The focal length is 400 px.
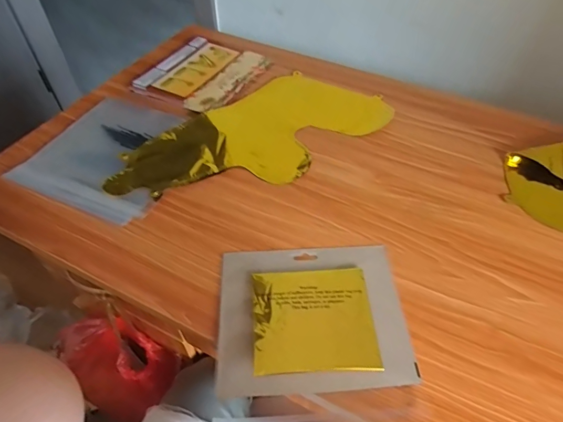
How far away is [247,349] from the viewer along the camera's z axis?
1.248ft

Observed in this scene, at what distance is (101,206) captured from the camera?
507 millimetres

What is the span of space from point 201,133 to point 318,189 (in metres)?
0.20

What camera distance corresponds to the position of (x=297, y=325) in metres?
0.40

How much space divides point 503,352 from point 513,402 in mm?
48

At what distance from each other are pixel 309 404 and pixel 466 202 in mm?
326

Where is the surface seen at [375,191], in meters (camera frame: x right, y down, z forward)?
(0.126, -0.026, 0.526)

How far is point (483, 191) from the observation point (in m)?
0.53

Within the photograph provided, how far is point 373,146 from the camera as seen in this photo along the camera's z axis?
58.1cm

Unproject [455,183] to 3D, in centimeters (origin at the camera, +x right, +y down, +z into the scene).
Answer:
(23.8, -3.7, 53.8)

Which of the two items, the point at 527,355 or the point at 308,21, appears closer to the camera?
the point at 527,355

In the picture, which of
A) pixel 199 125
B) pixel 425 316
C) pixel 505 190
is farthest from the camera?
pixel 199 125

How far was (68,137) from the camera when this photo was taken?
0.59 meters

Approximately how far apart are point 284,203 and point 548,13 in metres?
0.85

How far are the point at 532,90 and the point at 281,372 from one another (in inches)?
38.17

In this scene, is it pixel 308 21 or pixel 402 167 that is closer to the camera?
pixel 402 167

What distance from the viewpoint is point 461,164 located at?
1.851 ft

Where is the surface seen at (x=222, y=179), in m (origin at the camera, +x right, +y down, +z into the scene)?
(-0.079, -0.043, 0.539)

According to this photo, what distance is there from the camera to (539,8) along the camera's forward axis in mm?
935

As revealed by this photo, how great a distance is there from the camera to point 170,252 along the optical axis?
466 millimetres

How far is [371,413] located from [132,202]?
37.4cm

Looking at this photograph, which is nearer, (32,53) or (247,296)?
(247,296)

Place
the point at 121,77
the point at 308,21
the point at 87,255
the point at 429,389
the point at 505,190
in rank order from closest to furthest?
the point at 429,389 < the point at 87,255 < the point at 505,190 < the point at 121,77 < the point at 308,21
